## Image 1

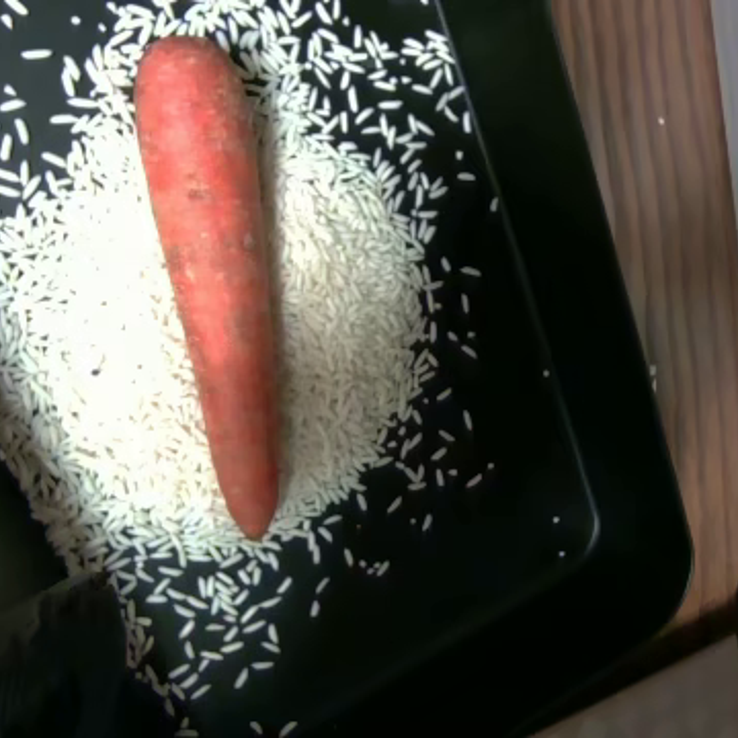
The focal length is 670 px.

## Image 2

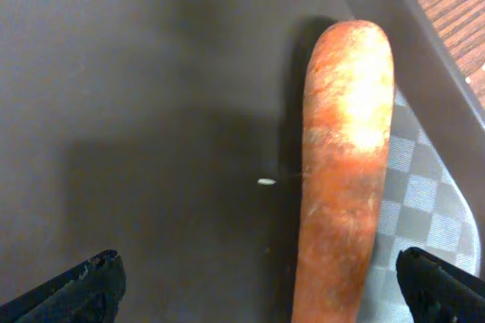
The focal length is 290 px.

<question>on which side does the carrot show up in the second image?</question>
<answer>right</answer>
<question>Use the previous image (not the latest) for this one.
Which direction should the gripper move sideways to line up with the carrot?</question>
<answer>left</answer>
